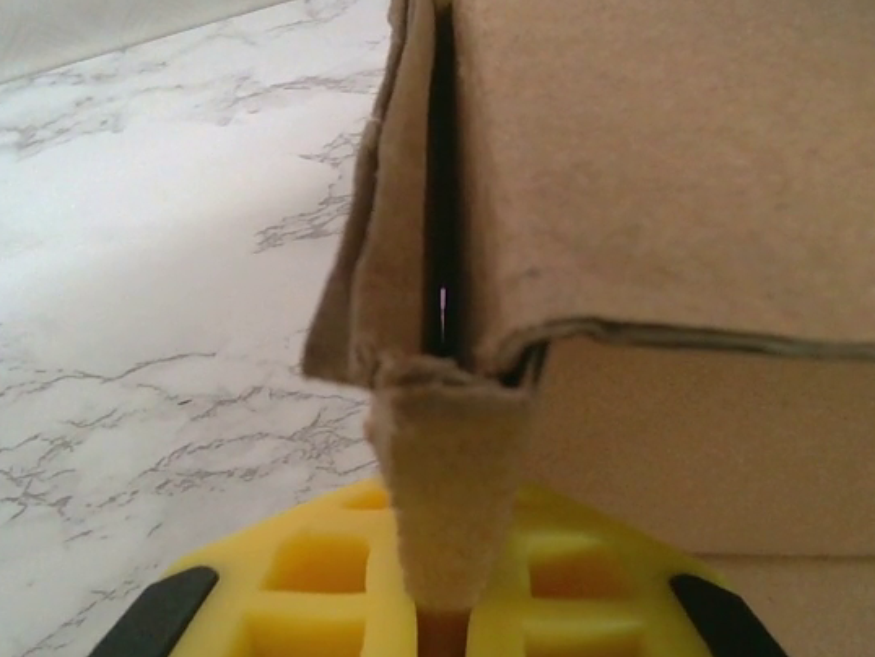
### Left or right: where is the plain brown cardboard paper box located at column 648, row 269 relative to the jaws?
Right, that's it.

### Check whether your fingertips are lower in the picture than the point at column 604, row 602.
No.

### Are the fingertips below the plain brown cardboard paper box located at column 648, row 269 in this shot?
Yes.

